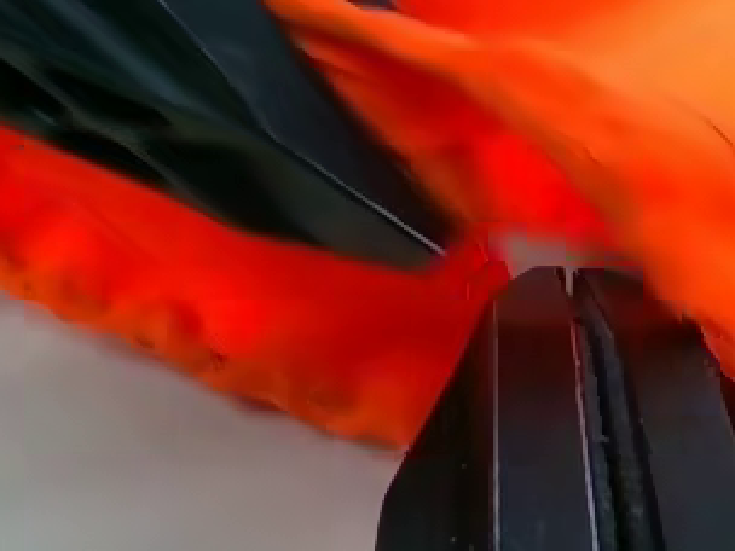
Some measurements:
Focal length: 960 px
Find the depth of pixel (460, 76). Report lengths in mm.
Roughly 81 millimetres

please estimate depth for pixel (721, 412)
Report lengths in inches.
Roughly 2.5 inches

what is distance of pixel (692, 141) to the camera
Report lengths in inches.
Roughly 3.2 inches

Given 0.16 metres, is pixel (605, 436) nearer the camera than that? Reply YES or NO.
YES

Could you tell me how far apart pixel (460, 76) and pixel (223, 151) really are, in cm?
Roughly 2.3 centimetres

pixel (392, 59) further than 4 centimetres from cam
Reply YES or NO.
YES

